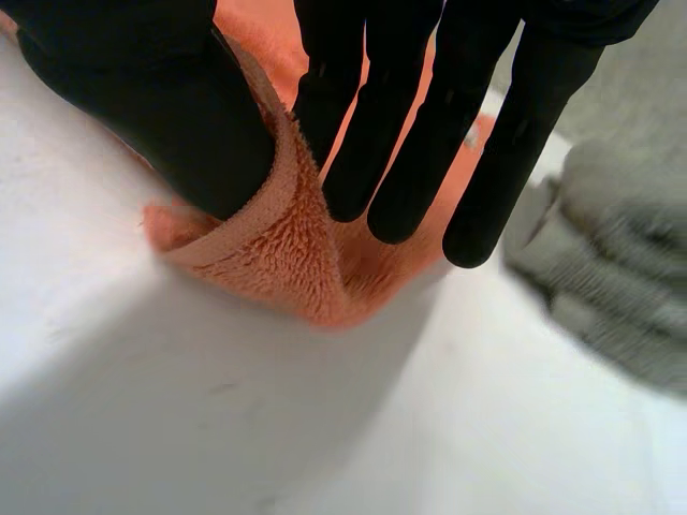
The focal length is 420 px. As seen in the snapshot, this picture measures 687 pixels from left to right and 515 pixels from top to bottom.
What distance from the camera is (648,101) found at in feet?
1.68

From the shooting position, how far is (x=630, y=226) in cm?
20.1

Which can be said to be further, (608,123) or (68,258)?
(608,123)

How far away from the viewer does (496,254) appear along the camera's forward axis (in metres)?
0.24

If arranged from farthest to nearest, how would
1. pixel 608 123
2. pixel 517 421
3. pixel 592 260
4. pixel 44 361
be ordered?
pixel 608 123 > pixel 592 260 > pixel 517 421 > pixel 44 361

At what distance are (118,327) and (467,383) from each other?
0.13m

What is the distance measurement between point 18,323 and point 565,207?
0.27 metres

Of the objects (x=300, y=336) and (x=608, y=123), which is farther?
(x=608, y=123)

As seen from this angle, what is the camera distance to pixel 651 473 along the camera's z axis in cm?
17.8

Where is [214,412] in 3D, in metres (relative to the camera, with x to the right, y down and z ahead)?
(-0.035, 0.044, 0.117)

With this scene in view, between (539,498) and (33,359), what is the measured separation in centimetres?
16.2

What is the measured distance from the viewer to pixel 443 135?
4.94 inches

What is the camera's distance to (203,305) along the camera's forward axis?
0.454 feet

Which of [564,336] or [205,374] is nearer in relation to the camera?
[205,374]

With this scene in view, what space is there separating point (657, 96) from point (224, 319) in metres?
0.60

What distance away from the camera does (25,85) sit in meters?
0.17

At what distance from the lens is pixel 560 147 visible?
512 mm

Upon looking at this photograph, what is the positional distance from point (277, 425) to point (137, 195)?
0.10 m

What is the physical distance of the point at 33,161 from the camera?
147 mm

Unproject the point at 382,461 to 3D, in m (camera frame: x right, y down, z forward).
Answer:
(0.013, 0.064, 0.129)

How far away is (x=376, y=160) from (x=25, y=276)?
107 millimetres

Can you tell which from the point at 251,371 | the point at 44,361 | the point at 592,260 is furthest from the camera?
the point at 592,260

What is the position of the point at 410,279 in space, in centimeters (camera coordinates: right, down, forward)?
(3.3, 1.2, 19.5)
